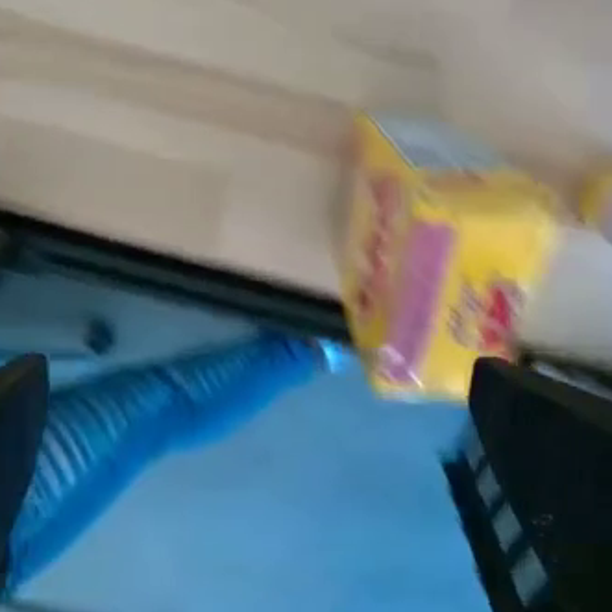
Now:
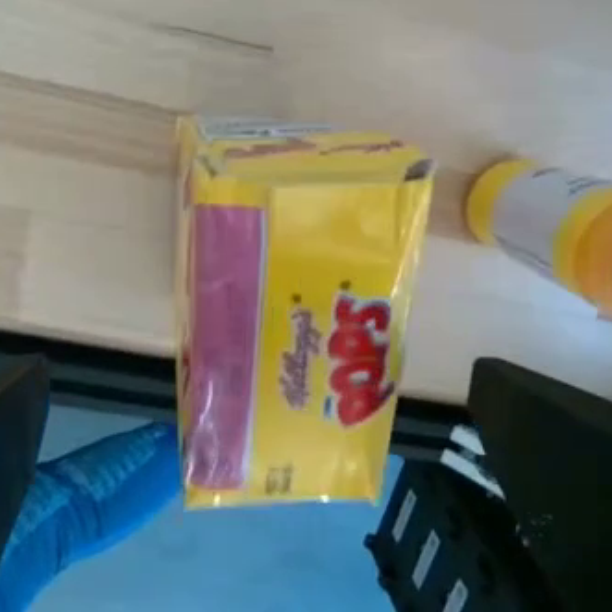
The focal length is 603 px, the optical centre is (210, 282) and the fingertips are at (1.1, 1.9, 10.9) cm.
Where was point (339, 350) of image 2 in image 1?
[486, 310]
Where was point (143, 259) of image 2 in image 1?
[312, 218]
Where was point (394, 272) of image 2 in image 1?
[526, 270]
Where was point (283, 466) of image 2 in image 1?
[439, 375]
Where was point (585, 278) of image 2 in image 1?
out of view
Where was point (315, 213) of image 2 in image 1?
[485, 234]
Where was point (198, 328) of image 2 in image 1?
[396, 290]
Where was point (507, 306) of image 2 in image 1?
[604, 277]
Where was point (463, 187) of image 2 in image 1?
[578, 182]
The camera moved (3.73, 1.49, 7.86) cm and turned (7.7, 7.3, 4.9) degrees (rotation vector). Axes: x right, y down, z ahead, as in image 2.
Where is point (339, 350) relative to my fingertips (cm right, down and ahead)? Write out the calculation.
In image 1: (486, 310)
Lens distortion: small
Corrected for the turn = (486, 310) rotated by (-7.7, -7.3, -4.9) degrees = (405, 369)
Disparity in x = 405 - 339 = 66 px
Pixels from centre = 405 - 210 = 195 px
Depth = (focal length * move right - pixels from centre * move ahead) / disparity = (603 * 3.73 - 195 * 7.86) / 66 = (2249.19 - 1532.7) / 66 = 716.49 / 66 = 10.9 cm
Right of the camera = (x - centre x) * depth / focal length = (339 - 210) * 10.9 / 603 = 2.3 cm
Down from the camera = (y - centre y) * depth / focal length = (350 - 282) * 10.9 / 603 = 1.2 cm
Offset = (right, down, depth) - fingertips = (2.3, 1.2, 10.9) - (1.1, 1.9, 10.9) = (1.2, -0.7, 0.0) cm
Is that point where the fingertips would close? yes
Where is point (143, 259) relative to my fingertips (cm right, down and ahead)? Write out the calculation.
In image 1: (312, 218)
Lens distortion: small
Corrected for the turn = (312, 218) rotated by (-7.7, -7.3, -4.9) degrees = (232, 295)
Disparity in x = 232 - 143 = 89 px
Pixels from centre = 232 - 210 = 22 px
Depth = (focal length * move right - pixels from centre * move ahead) / disparity = (603 * 3.73 - 22 * 7.86) / 89 = (2249.19 - 172.92) / 89 = 2076.27 / 89 = 23.3 cm
Right of the camera = (x - centre x) * depth / focal length = (143 - 210) * 23.3 / 603 = -2.6 cm
Down from the camera = (y - centre y) * depth / focal length = (259 - 282) * 23.3 / 603 = -0.9 cm
Offset = (right, down, depth) - fingertips = (-2.6, -0.9, 23.3) - (1.1, 1.9, 10.9) = (-3.7, -2.8, 12.4) cm
Is that point where the fingertips would close? no
